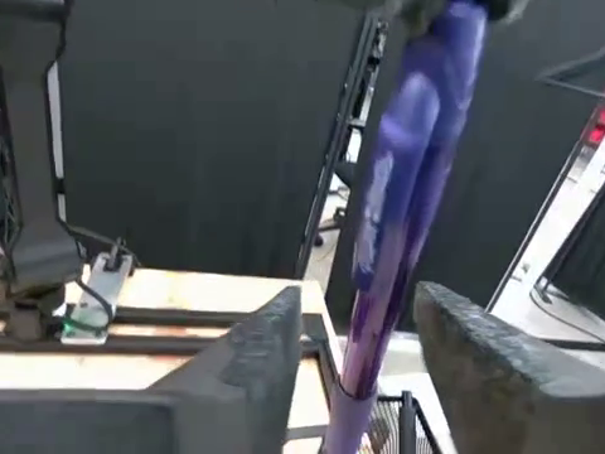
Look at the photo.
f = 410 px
Tell me how far it is between the spot at pixel (x=570, y=269) and the spot at pixel (x=207, y=143). Use a full sentence. Answer: A string stretched from the spot at pixel (x=570, y=269) to the spot at pixel (x=207, y=143) would measure 7.5 feet.
What is the distance between the camera and the spot at pixel (x=199, y=216)? Use a full sentence. Answer: The range from the camera to the spot at pixel (x=199, y=216) is 4.4 feet.
How far is the spot at pixel (x=199, y=216) from the spot at pixel (x=57, y=317)? Use a full sentence. Answer: The spot at pixel (x=57, y=317) lies at a distance from the spot at pixel (x=199, y=216) of about 2.8 feet.
Range to the spot at pixel (x=570, y=269)? Use a full sentence. Answer: In camera coordinates, the spot at pixel (x=570, y=269) has a depth of 7.9 feet.
Depth ordering question: the spot at pixel (x=57, y=317) in front of the spot at pixel (x=519, y=56) relative to the camera? Yes or no? Answer: yes
How far away from the viewer does the spot at pixel (x=143, y=191) sit? Use a full sentence. Answer: Relative to the camera, the spot at pixel (x=143, y=191) sits at a depth of 4.2 feet.
From this vantage point, how far off is the spot at pixel (x=561, y=23)? Use a full sentence. Answer: The depth of the spot at pixel (x=561, y=23) is 3.8 feet.
Tell me if the spot at pixel (x=207, y=143) is beyond 3 feet from the camera. Yes or no? Answer: yes
